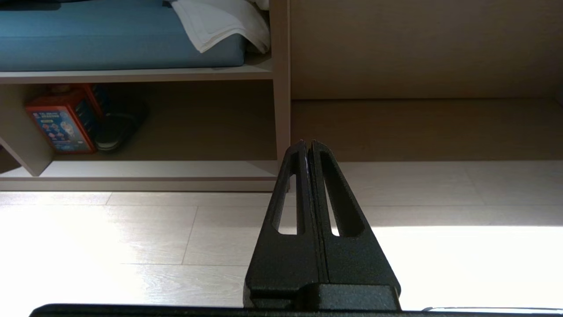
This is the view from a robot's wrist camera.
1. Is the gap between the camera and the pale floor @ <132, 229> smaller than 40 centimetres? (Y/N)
N.
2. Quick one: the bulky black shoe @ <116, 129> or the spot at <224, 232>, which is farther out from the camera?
bulky black shoe @ <116, 129>
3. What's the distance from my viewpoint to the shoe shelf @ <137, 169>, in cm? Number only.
92.1
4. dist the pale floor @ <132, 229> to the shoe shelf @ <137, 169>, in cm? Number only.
18.8
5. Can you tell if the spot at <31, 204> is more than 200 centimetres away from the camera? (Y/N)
N.
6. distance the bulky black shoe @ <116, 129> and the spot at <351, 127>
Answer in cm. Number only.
85.6
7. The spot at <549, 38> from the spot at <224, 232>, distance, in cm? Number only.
134.2
